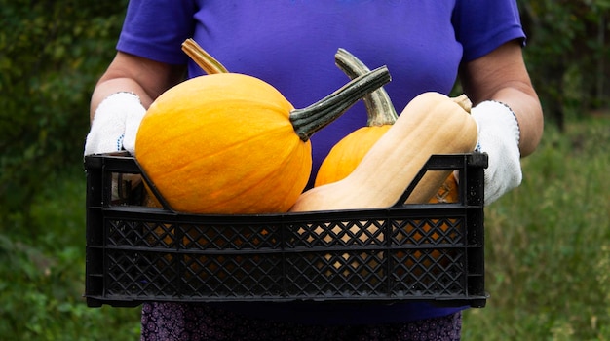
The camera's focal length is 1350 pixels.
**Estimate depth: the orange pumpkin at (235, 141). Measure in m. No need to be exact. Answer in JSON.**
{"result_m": 1.6}

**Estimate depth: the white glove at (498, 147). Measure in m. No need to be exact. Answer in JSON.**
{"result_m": 1.8}

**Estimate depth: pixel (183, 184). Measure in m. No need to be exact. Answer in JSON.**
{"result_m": 1.6}

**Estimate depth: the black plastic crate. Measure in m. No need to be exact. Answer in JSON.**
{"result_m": 1.6}

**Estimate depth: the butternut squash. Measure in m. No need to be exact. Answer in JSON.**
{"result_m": 1.7}

